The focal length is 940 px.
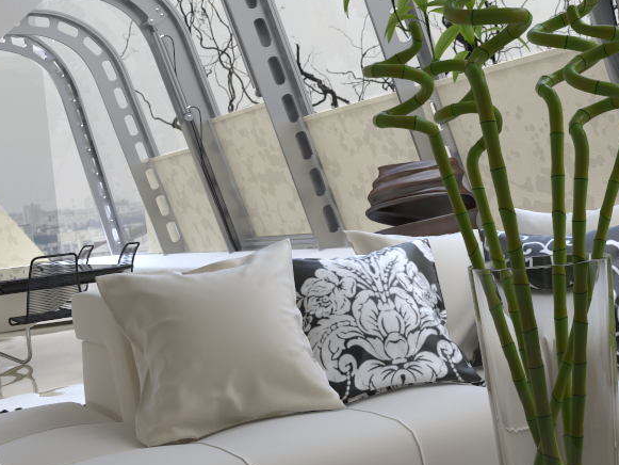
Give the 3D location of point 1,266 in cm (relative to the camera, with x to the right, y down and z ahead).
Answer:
(-367, 40, 1115)

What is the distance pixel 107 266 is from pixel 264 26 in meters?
2.29

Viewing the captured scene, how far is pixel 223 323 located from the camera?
2.62 metres

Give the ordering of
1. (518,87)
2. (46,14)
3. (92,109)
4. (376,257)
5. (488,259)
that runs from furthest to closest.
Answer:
(92,109) → (46,14) → (518,87) → (488,259) → (376,257)

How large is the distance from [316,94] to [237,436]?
15.5 feet

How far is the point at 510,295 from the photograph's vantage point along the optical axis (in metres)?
1.31

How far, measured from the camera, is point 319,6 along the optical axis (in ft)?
21.2

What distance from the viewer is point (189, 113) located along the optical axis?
26.8 ft

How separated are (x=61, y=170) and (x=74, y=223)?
68 cm

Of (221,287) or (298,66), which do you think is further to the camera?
(298,66)

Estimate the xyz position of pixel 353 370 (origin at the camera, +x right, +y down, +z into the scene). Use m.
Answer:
(0.13, 0.40, 2.76)

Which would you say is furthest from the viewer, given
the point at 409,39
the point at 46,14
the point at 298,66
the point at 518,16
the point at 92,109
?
the point at 92,109

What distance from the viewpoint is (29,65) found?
10.6 metres

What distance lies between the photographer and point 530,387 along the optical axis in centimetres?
131

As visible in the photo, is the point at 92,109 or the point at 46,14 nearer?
the point at 46,14

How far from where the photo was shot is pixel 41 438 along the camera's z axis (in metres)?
2.64

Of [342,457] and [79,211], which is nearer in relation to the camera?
[342,457]

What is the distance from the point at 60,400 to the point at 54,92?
5.76m

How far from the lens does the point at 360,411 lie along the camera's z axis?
2639mm

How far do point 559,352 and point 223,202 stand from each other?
7234mm

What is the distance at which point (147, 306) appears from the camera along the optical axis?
2.68 meters

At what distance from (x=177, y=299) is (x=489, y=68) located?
10.4ft

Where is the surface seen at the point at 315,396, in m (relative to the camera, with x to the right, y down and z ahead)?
(0.02, 0.45, 2.64)
